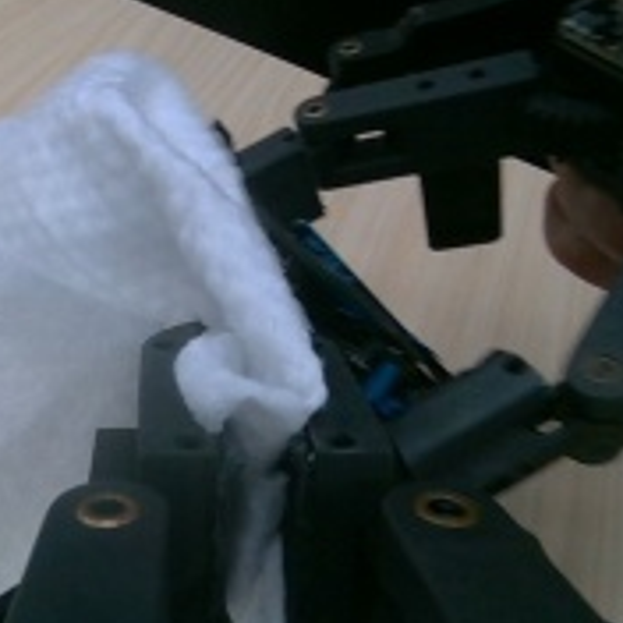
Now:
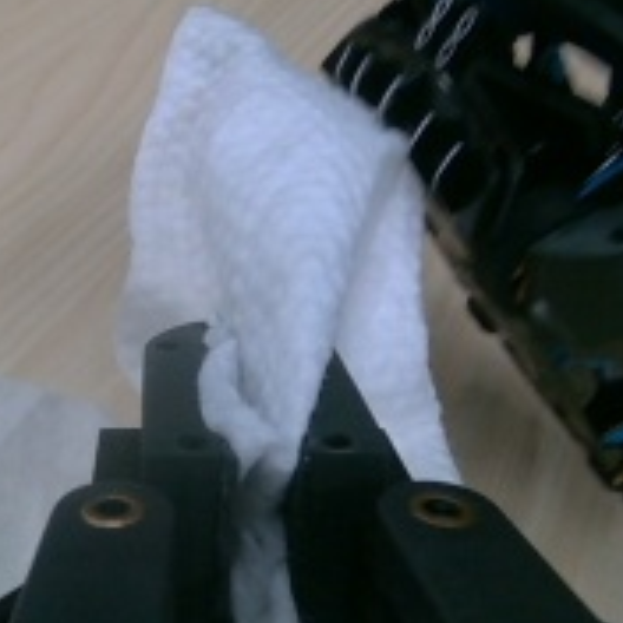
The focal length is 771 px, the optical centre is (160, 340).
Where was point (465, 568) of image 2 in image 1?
on the gripper
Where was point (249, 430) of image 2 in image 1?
moved
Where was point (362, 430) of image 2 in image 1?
on the gripper
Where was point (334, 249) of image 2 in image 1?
hidden
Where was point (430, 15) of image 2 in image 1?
moved
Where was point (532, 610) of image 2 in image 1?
on the gripper
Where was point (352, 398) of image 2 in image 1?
on the gripper
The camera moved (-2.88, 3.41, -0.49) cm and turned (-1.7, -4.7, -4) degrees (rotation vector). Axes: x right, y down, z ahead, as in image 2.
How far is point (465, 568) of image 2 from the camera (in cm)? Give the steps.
Same point in image 1: it moves with the camera, so can't triangulate
Depth ~ 6.2 cm
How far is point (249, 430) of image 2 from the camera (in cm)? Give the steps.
Same point in image 1: it moved, so can't triangulate
Depth ~ 8.8 cm
